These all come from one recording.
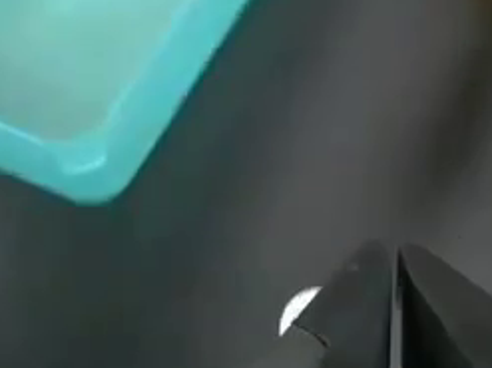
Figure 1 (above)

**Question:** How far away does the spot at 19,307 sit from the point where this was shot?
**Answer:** 11.3in.

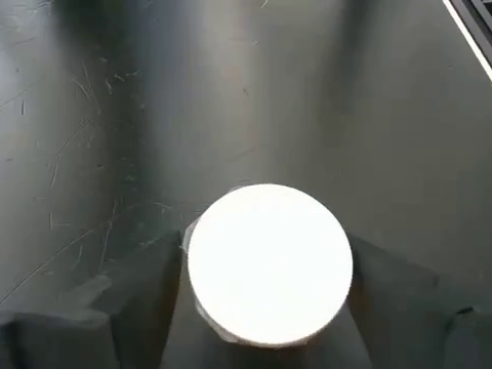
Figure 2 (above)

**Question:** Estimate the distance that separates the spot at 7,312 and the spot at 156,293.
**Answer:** 4.7in.

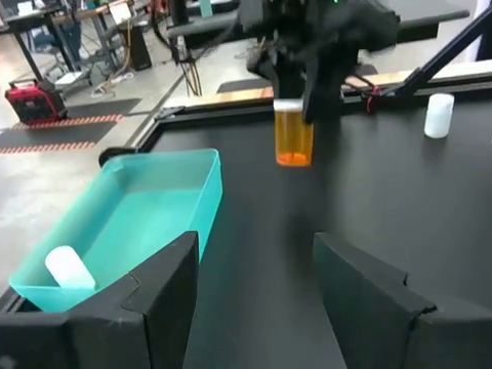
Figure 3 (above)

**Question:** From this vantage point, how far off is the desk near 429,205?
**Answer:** 16.4in.

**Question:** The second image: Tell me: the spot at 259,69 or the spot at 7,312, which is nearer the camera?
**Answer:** The spot at 7,312.

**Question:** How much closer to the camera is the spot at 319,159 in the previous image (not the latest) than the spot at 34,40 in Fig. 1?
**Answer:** 6.5in.

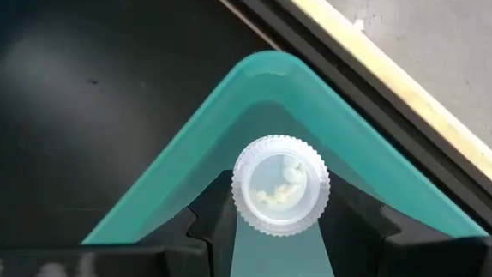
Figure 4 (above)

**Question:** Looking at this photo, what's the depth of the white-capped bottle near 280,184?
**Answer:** 3.8in.

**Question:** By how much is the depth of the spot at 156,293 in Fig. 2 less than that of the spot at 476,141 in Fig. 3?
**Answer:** 16.8in.

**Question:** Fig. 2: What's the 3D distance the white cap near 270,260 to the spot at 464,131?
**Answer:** 6.3in.

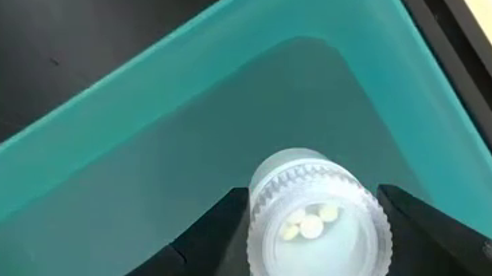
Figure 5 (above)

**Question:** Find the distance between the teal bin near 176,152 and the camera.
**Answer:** 7.1in.

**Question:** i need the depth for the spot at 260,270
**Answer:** 3.6in.

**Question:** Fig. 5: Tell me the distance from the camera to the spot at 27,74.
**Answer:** 7.4in.

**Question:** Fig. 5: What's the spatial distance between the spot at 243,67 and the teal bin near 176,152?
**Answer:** 1.7in.

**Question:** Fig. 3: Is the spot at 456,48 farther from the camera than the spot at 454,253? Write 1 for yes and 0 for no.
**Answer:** 1

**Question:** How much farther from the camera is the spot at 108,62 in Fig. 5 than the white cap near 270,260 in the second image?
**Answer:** 3.8in.

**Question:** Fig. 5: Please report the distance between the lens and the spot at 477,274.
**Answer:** 2.4in.

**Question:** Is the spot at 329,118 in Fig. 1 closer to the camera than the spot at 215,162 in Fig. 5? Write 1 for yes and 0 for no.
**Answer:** 0

